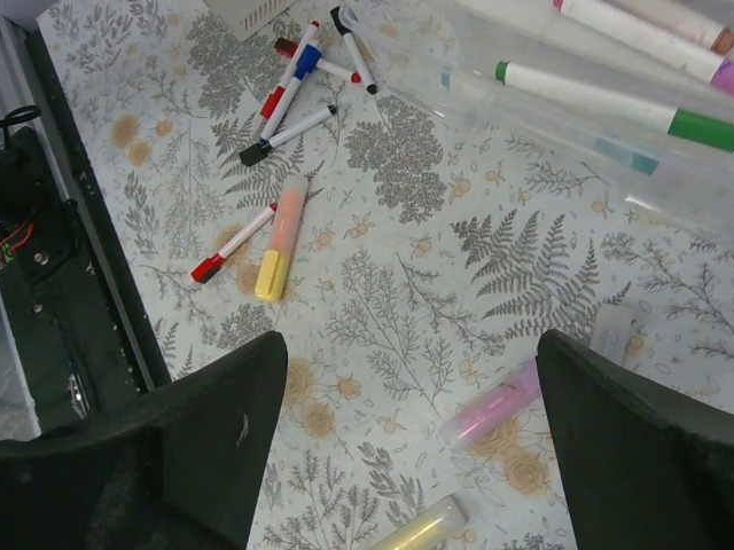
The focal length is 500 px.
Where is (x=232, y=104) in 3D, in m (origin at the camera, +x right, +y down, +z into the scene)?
(-0.139, -0.177, 0.531)

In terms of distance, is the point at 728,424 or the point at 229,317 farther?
the point at 229,317

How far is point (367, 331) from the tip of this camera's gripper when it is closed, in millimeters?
271

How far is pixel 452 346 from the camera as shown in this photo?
0.39 meters

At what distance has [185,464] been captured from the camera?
87 mm

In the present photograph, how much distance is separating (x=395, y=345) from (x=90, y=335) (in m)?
0.33

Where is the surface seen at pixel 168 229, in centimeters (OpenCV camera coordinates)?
(-20.1, -4.6, 52.6)

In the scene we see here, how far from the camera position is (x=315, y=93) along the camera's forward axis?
1.617 feet

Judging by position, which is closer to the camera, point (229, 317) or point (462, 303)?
point (462, 303)

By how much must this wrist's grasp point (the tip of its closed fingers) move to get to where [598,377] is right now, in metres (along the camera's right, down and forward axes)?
(0.034, 0.001, -0.050)

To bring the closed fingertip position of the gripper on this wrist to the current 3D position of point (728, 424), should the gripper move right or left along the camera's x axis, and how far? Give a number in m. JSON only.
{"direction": "right", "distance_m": 0.043}

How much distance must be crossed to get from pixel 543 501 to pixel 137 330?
40.8 cm

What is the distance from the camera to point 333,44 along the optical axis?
499 mm

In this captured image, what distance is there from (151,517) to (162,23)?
0.65 m

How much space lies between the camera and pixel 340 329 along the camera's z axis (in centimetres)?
42.8

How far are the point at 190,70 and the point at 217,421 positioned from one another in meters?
0.56

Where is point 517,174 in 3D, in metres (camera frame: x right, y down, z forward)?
(0.124, -0.082, 0.397)

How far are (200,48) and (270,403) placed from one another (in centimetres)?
54.2

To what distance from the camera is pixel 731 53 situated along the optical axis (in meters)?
0.22

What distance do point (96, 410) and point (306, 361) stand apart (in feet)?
0.76

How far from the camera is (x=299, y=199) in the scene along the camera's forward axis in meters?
0.46

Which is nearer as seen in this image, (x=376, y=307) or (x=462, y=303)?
(x=462, y=303)

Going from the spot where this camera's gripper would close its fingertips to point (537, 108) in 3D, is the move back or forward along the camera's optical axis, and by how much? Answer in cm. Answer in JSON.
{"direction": "forward", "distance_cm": 9.5}

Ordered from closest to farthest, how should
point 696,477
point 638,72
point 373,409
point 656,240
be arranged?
point 696,477, point 638,72, point 656,240, point 373,409

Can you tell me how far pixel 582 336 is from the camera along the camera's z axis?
1.154 feet

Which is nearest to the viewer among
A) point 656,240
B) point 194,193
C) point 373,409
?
point 656,240

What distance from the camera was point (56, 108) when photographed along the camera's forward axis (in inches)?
25.20
